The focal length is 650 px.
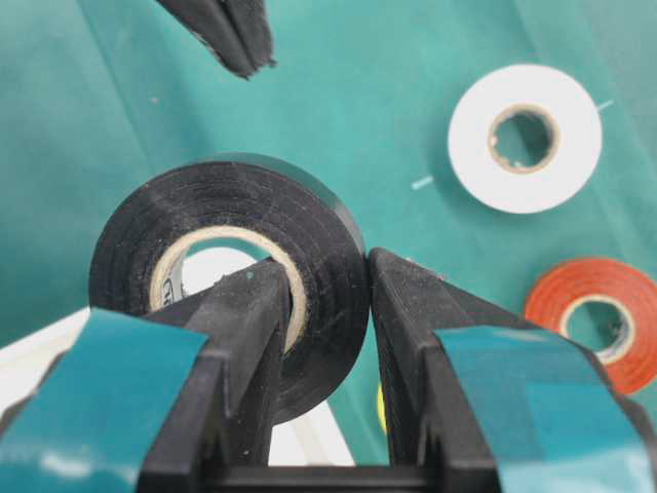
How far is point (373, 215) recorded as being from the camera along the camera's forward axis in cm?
39.0

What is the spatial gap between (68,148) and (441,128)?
0.253m

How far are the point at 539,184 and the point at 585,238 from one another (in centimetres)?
4.4

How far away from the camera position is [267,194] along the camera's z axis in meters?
0.149

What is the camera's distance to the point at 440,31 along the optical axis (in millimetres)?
379

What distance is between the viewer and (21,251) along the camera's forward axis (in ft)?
1.514

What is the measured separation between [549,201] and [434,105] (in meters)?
0.086

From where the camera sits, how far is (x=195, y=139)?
16.53 inches

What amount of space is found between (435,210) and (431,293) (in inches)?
10.77

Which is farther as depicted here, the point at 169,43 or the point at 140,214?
the point at 169,43

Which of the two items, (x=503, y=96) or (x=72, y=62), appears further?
(x=72, y=62)

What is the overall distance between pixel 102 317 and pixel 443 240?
1.020 ft

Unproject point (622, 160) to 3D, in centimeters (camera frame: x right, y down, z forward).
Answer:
(16.8, -4.5, 36.0)

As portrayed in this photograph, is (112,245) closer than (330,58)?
Yes

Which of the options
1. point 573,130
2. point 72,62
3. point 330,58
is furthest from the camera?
point 72,62

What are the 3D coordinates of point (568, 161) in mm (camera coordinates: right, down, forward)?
(134, -43, 348)

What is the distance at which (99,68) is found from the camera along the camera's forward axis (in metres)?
0.438

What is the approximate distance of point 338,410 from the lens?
0.403m

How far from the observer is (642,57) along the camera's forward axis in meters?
0.356

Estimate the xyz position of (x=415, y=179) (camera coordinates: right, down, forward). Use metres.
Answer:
(0.057, -0.037, 0.384)

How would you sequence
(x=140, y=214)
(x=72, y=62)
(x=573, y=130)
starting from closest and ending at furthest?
1. (x=140, y=214)
2. (x=573, y=130)
3. (x=72, y=62)

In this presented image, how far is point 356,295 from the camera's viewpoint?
0.153 m

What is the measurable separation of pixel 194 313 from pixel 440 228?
0.961 ft
